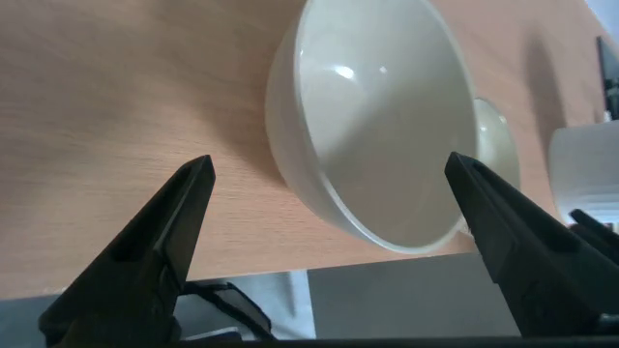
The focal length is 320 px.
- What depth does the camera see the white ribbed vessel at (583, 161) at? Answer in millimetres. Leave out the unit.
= 438
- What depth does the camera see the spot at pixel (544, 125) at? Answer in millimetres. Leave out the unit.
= 487
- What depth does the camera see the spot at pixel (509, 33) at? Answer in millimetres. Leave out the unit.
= 444
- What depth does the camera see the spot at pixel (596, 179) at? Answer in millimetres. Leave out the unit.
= 422
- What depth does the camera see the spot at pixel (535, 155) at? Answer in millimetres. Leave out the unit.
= 438
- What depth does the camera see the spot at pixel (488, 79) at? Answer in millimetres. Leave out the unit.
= 370
